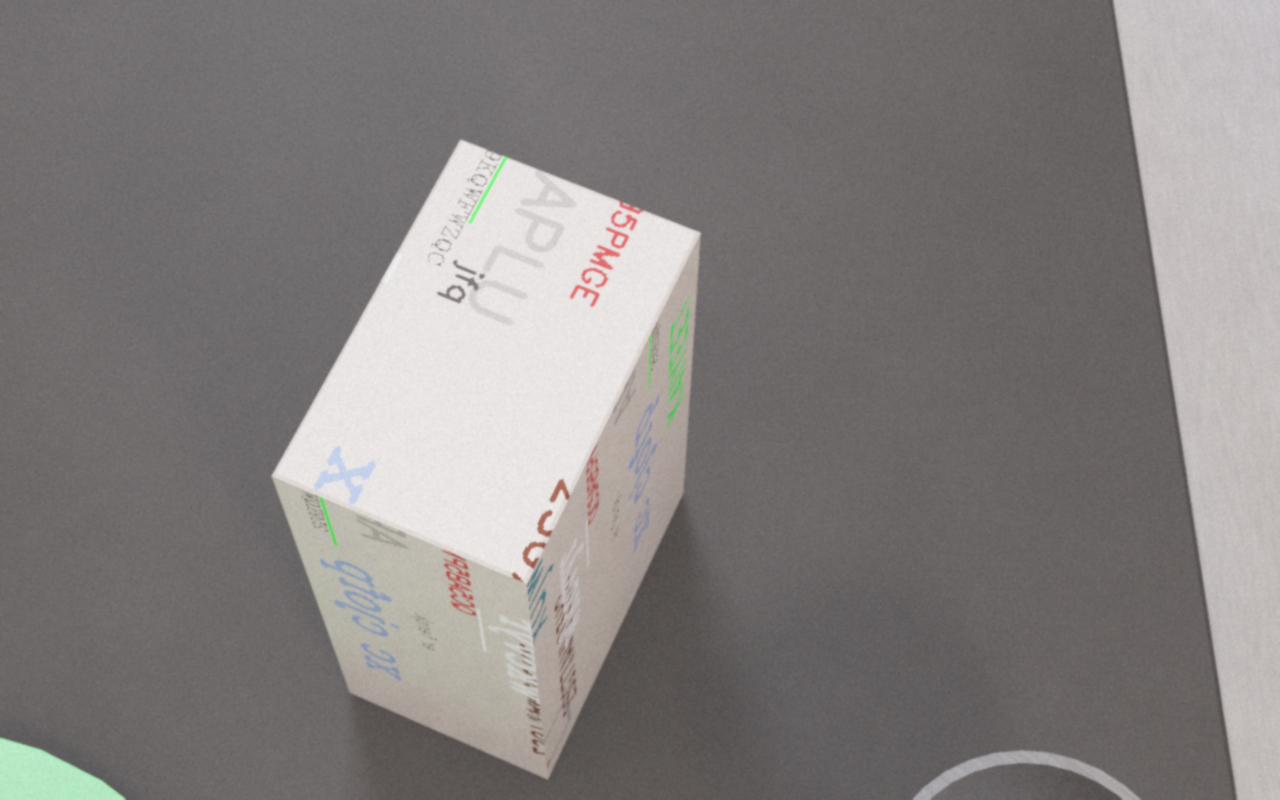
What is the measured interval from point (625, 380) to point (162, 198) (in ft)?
0.85

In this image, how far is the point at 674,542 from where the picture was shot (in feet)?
2.15

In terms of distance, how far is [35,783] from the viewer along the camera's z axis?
60.8cm

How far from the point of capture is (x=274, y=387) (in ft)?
2.22

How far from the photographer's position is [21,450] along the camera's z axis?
2.190 ft

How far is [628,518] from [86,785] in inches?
6.64

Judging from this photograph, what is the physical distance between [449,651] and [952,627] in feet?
0.55

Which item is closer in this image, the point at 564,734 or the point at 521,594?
the point at 521,594

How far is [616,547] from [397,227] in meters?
0.17

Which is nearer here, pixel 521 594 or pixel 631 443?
pixel 521 594

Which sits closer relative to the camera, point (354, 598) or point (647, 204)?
point (354, 598)

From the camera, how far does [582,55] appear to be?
0.73 metres

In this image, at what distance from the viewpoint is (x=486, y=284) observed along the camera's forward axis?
51.3 cm

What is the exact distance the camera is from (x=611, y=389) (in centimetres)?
50.2

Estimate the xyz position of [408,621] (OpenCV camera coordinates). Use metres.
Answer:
(-0.057, 0.055, 0.547)

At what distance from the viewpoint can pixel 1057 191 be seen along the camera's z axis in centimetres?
70.9

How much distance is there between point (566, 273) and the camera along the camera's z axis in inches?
20.26

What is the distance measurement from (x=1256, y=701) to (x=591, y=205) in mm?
902

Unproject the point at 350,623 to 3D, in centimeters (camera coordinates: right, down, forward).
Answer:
(-7.5, 5.8, 57.1)

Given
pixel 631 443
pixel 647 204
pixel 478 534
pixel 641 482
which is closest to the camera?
pixel 478 534

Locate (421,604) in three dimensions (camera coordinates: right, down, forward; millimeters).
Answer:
(-52, 49, 529)

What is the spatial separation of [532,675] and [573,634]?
0.03 metres

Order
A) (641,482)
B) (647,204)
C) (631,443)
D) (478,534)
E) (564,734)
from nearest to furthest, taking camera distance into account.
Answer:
(478,534), (631,443), (641,482), (564,734), (647,204)
